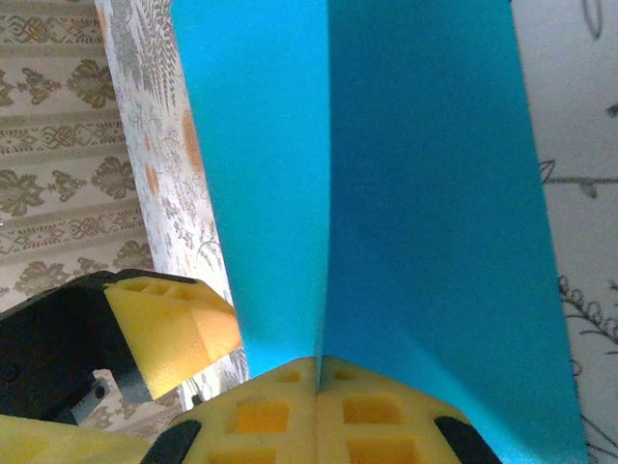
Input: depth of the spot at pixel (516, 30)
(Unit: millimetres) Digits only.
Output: 61
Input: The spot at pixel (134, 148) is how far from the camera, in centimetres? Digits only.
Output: 47.4
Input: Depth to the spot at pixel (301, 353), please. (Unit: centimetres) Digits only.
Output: 11.0
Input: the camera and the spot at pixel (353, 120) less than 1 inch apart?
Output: No
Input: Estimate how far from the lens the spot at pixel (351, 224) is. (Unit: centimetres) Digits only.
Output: 8.7
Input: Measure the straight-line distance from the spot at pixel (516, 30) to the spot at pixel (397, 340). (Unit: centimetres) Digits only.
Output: 6.6
